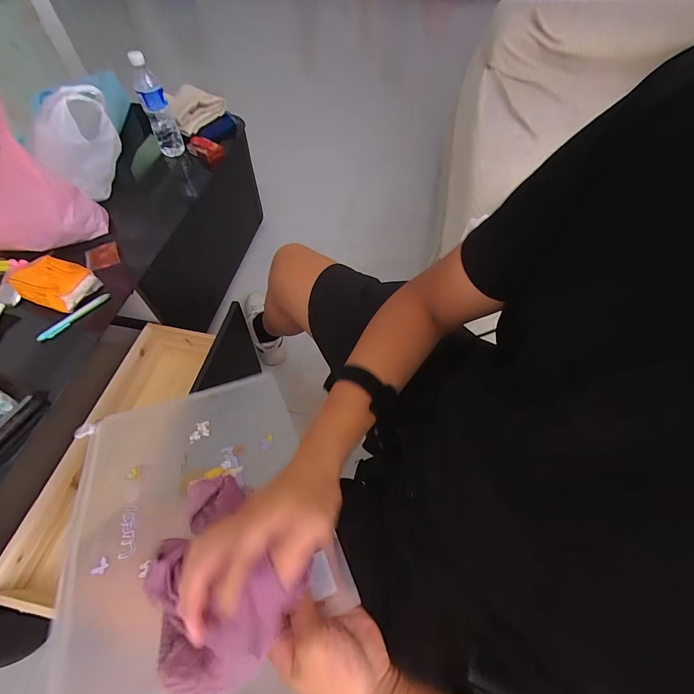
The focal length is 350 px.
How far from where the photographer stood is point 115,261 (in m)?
0.717

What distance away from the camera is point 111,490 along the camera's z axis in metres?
0.429

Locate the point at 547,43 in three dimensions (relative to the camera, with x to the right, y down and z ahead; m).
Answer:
(0.530, -0.804, 0.932)

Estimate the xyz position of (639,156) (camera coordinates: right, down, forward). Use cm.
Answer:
(24.3, -15.9, 29.5)

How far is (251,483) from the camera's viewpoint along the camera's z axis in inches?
14.87

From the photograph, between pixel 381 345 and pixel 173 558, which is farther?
pixel 381 345

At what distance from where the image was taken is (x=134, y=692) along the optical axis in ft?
0.890

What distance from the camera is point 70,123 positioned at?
0.663 m

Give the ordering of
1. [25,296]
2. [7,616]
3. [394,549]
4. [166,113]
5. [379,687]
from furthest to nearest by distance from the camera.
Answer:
[166,113], [25,296], [7,616], [394,549], [379,687]

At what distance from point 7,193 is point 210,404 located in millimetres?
527

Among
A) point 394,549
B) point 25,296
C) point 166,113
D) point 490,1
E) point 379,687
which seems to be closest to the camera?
point 379,687

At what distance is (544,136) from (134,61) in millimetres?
956

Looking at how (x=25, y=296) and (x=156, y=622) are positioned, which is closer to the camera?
(x=156, y=622)

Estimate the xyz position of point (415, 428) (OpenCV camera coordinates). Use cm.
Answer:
(7.8, 9.3, 40.4)

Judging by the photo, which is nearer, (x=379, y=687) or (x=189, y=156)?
(x=379, y=687)

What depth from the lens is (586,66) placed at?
92.6 centimetres

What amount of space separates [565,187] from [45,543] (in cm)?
93.4

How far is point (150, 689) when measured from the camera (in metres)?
0.273

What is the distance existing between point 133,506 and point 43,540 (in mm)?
444

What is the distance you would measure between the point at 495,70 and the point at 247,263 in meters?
0.926

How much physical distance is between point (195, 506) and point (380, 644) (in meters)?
0.206

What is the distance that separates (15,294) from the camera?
0.661 metres

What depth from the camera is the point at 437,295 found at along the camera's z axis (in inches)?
14.72
